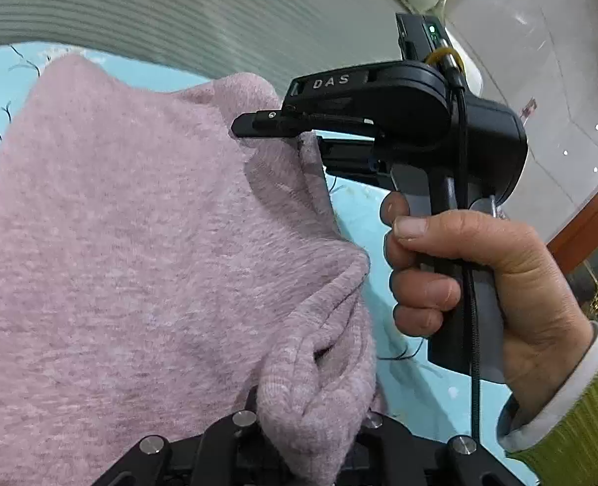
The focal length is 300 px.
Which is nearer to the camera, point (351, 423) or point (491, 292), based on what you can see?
point (351, 423)

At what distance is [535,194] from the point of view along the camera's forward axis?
141.9cm

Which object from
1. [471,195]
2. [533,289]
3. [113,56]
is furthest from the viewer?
[113,56]

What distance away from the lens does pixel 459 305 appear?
4.80 inches

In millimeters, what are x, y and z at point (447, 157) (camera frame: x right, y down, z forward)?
(72, -44, 135)

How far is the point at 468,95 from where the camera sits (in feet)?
0.406

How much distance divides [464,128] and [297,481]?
148 millimetres

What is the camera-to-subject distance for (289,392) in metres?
0.077

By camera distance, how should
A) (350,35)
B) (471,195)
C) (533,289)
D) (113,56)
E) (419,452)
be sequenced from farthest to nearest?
(350,35) → (113,56) → (471,195) → (533,289) → (419,452)

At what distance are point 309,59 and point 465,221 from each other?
37.4 cm

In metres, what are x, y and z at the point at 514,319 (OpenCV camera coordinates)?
(0.097, 0.031, 0.110)

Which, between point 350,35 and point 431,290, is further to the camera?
point 350,35

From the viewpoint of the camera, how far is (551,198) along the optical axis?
4.470ft

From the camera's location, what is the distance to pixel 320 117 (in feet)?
0.512

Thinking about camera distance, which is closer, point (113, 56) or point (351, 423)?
point (351, 423)

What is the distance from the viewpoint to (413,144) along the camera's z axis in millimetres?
143

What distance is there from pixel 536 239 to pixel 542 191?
6.172 ft

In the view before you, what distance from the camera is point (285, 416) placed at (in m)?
0.069

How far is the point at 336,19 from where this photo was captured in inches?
13.92

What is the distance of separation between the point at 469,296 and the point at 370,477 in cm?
9.1

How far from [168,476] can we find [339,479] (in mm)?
44

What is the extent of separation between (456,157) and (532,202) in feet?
6.186

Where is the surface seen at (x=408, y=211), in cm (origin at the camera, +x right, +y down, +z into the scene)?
(5.8, -1.8, 15.5)
